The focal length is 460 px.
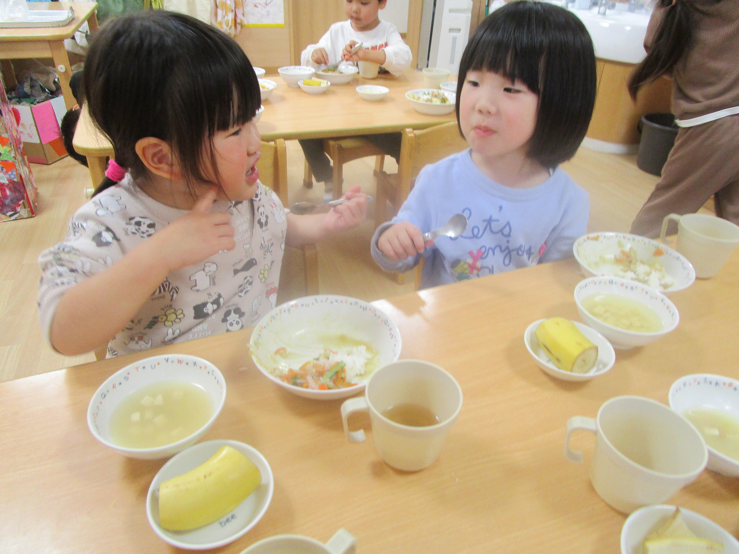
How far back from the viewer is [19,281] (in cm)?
220

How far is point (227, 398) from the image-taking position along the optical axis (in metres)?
0.67

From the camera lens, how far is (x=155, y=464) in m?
0.57

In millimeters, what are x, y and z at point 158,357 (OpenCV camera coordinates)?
(-303, 116, 663)

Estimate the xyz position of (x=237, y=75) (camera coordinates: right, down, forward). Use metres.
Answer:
(-0.21, -0.33, 0.74)

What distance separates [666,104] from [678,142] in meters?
1.86

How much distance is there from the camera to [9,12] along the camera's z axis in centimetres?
287

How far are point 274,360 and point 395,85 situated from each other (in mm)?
2108

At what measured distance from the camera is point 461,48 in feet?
16.0

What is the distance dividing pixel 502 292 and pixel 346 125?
1.17 m

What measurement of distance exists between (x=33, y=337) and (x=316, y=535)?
1.89 metres

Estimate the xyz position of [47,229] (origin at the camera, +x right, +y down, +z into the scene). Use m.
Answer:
(-1.81, -0.27, 2.59)

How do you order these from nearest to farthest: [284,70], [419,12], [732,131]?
[732,131], [284,70], [419,12]

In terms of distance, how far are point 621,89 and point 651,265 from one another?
3156mm

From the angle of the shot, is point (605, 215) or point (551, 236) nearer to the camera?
point (551, 236)

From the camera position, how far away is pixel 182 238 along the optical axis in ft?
2.48

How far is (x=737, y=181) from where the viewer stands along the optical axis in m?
2.06

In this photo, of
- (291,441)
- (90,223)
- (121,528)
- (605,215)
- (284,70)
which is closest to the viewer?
(121,528)

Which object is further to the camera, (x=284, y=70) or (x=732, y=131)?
(x=284, y=70)

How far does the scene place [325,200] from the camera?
9.89ft

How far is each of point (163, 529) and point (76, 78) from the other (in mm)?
2675

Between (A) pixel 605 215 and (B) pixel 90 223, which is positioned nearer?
(B) pixel 90 223

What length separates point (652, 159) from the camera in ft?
11.2
